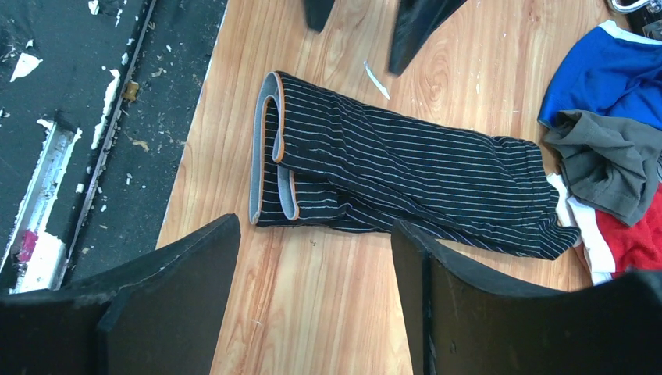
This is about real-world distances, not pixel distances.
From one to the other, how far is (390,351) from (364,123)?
15.7 cm

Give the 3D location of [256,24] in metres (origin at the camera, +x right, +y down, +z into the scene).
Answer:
(-0.044, -0.100, 0.208)

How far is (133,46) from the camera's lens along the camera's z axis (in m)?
0.181

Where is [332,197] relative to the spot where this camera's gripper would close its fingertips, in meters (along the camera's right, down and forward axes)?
(0.008, -0.011, 0.038)

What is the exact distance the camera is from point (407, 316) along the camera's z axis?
0.119m

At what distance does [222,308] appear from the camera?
0.128 meters

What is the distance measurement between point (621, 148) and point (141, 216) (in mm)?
373

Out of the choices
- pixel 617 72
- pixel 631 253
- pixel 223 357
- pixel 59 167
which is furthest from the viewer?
pixel 617 72

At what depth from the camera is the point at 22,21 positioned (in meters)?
0.157

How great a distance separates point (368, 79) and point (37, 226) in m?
0.210

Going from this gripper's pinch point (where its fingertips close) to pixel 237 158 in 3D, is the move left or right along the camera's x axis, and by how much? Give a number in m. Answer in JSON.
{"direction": "left", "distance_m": 0.047}

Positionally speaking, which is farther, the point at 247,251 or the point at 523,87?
the point at 523,87

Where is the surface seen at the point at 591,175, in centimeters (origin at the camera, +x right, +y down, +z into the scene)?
(24.7, -1.0, 31.0)

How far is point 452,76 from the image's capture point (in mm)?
279

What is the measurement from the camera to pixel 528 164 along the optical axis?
27.1 cm

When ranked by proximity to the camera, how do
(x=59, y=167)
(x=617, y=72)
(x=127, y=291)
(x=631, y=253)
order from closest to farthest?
(x=127, y=291) → (x=59, y=167) → (x=631, y=253) → (x=617, y=72)

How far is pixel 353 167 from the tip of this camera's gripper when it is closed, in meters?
0.053

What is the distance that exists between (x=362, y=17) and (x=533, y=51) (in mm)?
199

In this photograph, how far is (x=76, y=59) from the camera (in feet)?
0.544

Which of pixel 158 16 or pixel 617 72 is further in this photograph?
pixel 617 72

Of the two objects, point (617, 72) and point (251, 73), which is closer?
point (251, 73)

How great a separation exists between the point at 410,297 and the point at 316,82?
6.14 inches

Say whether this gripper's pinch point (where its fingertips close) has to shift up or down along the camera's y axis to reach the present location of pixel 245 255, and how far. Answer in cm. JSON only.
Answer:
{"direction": "down", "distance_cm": 2.2}

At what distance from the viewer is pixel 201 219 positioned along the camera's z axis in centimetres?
18.6

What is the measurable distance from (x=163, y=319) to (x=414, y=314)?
0.075 metres

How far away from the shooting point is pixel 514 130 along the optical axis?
1.010 ft

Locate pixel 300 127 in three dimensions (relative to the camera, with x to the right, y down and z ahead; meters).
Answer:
(-0.013, -0.029, 0.170)
